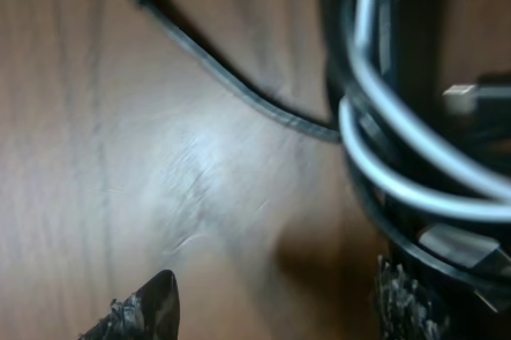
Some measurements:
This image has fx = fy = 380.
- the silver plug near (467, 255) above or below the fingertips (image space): above
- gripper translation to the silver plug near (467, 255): 5 centimeters to the right, 1 centimeter up, 0 centimeters forward
